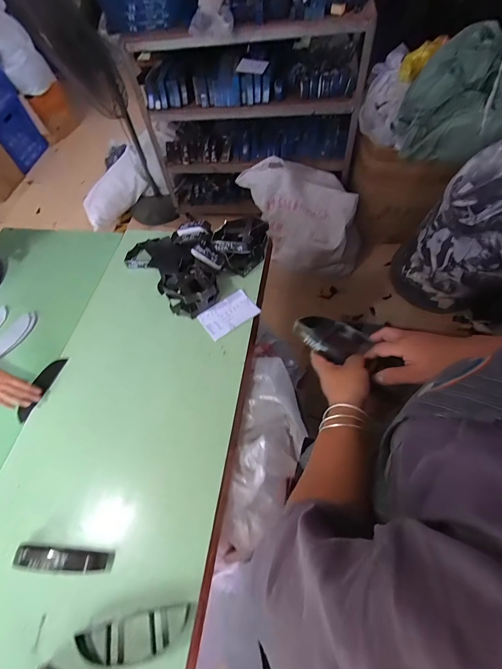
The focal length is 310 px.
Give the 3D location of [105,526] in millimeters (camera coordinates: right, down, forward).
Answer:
(-304, 400, 656)

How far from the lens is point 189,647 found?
0.542m

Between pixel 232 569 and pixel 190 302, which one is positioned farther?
pixel 232 569

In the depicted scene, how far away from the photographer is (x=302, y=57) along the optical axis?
1487 mm

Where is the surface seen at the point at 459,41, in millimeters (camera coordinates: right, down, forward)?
(706, -992, 1066)

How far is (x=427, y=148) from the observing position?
4.084 feet

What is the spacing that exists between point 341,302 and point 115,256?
1231mm

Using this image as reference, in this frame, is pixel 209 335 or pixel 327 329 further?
pixel 209 335

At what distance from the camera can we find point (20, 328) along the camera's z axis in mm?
952

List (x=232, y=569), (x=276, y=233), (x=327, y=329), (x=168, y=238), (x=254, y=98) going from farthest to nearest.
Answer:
(x=276, y=233) > (x=254, y=98) > (x=232, y=569) > (x=168, y=238) > (x=327, y=329)

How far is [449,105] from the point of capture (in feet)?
3.708

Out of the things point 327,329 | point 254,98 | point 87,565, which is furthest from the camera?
point 254,98

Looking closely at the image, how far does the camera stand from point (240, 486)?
684mm

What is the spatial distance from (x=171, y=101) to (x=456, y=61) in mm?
1146

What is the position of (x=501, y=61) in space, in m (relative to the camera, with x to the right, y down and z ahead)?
(0.863, -0.941, 1.088)

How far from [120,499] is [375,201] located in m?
1.664

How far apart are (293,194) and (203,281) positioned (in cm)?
89.3

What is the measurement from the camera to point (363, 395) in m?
0.407

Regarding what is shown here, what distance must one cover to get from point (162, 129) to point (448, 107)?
1.555 metres

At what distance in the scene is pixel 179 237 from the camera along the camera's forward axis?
0.961m

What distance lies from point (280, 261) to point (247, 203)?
472 millimetres

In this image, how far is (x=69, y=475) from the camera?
0.734m

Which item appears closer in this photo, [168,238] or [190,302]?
[190,302]
